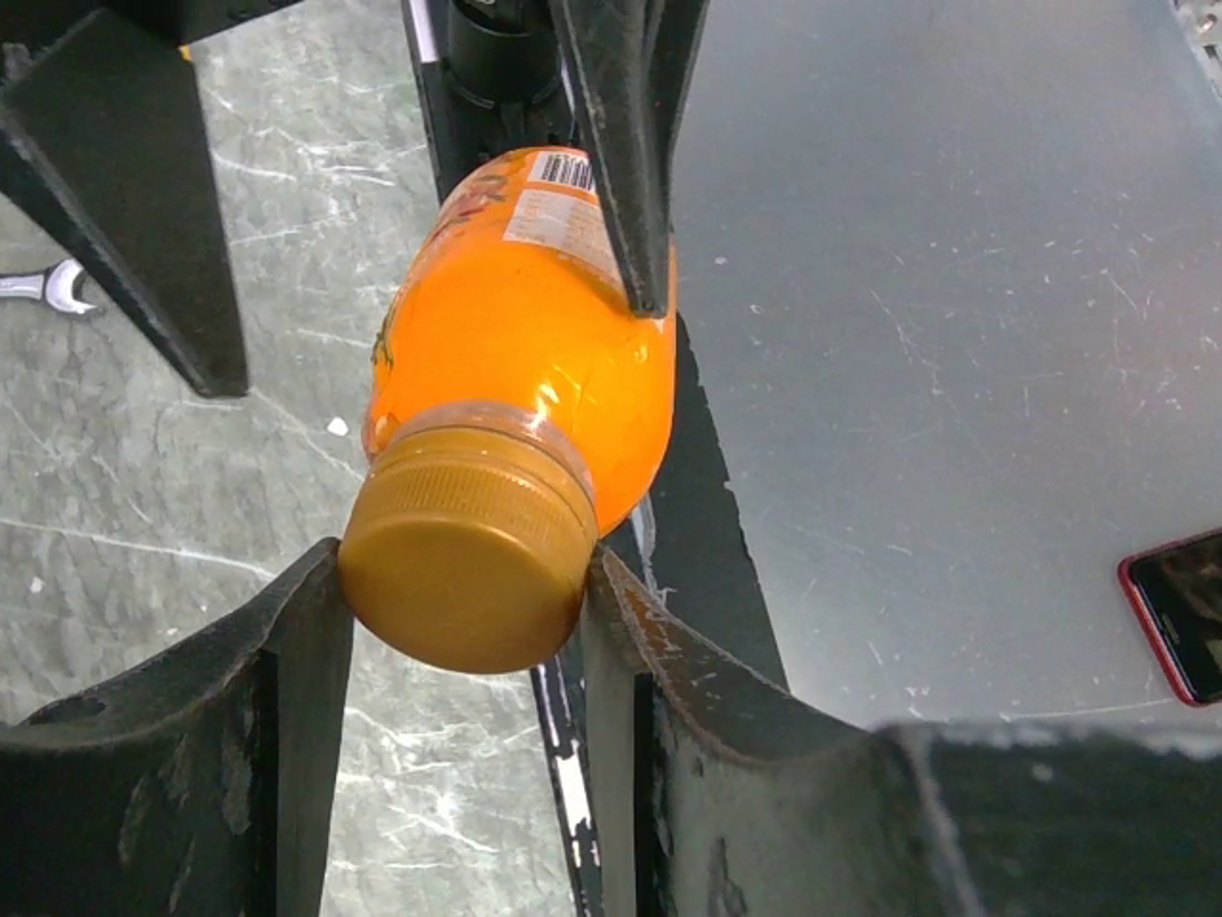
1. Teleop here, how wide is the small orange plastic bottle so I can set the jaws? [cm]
I'd put it at 5.4 cm.
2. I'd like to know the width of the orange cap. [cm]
The orange cap: about 3.7 cm.
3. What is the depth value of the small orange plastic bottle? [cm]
13.0 cm.
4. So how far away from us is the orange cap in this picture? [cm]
It's about 11.9 cm away.
